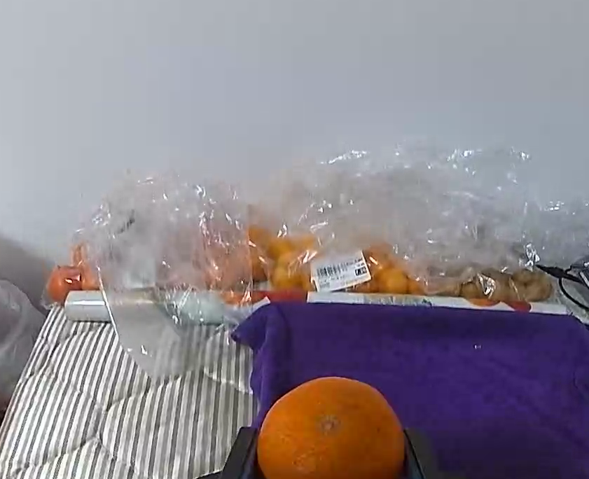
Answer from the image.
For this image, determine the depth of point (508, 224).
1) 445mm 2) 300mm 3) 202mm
1)
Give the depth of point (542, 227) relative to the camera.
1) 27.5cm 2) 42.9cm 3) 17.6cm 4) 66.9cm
2)
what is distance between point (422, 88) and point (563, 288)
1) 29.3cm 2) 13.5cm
1)
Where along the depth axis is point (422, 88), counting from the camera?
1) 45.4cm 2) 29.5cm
1)
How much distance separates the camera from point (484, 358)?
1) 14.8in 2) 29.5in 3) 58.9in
1)
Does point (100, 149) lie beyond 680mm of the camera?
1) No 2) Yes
1)
